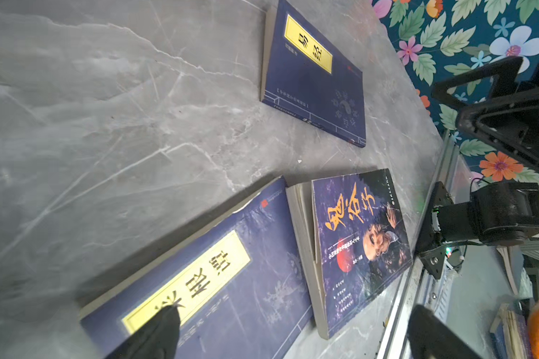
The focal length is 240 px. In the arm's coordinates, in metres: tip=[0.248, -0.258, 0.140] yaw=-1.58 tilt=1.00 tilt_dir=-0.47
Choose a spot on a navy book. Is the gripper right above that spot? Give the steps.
Navy book: pixel (234, 300)
Where the gripper would land: (205, 305)
Gap right in the image ≈ 0.024 m
Gap up in the image ≈ 0.002 m
Image right, in the arm's axes = (cos(yaw), sin(yaw)) = (cos(-1.58), sin(-1.58)) = (-0.009, -1.000)
Image up, in the arm's axes = (-sin(yaw), cos(yaw)) = (1.000, -0.009)
Move = gap right · image right + gap up · image up = 0.024 · (-0.009, -1.000) + 0.002 · (1.000, -0.009) = (0.002, -0.024) m
New position = tip + move = (0.248, -0.258) + (0.002, -0.024) = (0.250, -0.282) m
Distance to move = √(0.002² + (-0.024)²) = 0.024 m
Lined up (within 0.02 m)? 0.024 ≥ 0.02, so no
